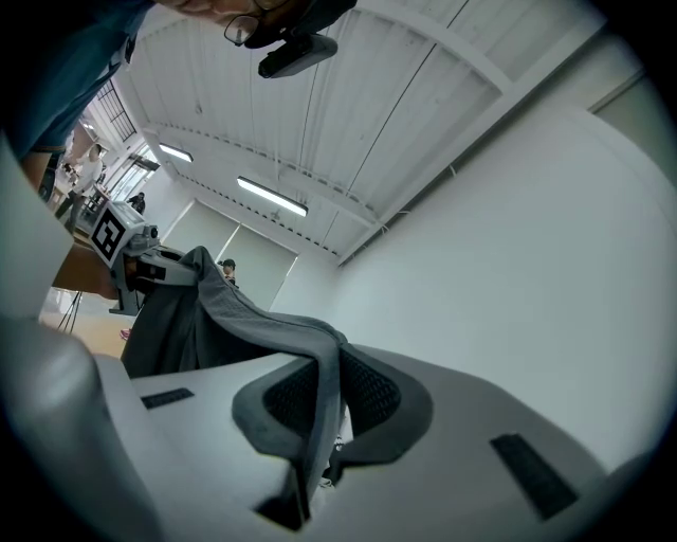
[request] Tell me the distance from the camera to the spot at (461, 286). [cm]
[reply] 58.6 centimetres
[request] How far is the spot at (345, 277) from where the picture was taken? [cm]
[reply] 286.4 centimetres
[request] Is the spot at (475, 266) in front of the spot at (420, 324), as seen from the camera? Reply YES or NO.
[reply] YES
